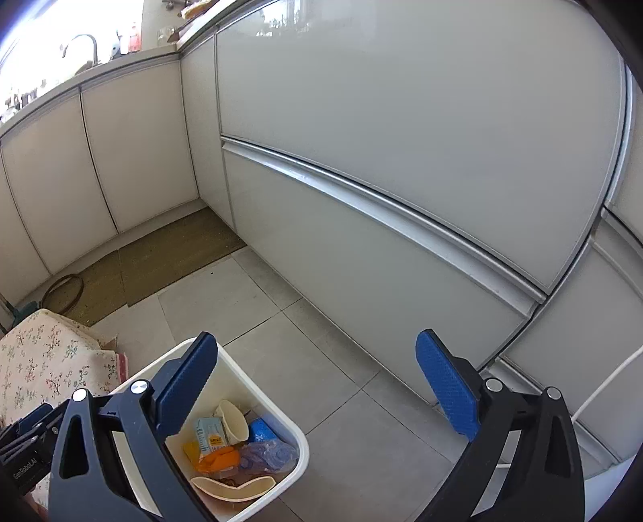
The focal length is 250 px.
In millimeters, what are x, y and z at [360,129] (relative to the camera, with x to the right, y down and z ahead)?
(52, -164, 262)

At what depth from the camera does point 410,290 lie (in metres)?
0.315

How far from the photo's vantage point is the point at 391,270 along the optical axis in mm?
329

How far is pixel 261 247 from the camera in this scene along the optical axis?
0.653 metres

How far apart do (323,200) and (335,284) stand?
0.160 meters

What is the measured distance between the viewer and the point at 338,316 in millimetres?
503

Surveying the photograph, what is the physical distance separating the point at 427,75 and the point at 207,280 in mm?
763

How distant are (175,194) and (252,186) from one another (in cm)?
58.0

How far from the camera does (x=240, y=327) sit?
61.8 centimetres

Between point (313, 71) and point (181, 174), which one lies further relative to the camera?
point (181, 174)

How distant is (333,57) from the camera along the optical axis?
227 mm

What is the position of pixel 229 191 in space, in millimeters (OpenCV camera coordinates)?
(-254, -217, 669)

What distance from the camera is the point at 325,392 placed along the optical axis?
19.57 inches

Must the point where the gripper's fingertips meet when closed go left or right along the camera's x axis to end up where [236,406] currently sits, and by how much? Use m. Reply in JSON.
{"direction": "left", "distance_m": 0.156}

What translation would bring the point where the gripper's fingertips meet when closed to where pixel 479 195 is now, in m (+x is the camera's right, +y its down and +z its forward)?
(0.154, -0.103, 0.063)

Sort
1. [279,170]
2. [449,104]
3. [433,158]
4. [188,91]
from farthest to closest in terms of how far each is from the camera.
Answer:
[188,91], [279,170], [433,158], [449,104]

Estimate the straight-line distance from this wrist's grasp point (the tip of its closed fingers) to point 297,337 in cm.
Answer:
49.8

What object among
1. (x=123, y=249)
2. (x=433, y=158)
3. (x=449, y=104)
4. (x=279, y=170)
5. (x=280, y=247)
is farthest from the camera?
(x=123, y=249)

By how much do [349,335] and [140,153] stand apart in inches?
37.25

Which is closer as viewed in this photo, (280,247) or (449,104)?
(449,104)

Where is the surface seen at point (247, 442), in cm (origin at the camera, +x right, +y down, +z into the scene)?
(-12.9, 33.1, 36.4)

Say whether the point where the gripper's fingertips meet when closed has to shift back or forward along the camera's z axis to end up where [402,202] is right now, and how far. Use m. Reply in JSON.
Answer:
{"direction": "forward", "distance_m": 0.136}

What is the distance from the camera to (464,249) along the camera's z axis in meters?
0.226

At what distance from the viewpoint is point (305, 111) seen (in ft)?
1.021

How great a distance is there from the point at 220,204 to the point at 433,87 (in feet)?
2.445

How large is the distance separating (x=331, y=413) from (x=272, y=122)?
58.2cm

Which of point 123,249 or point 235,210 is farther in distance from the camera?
point 123,249
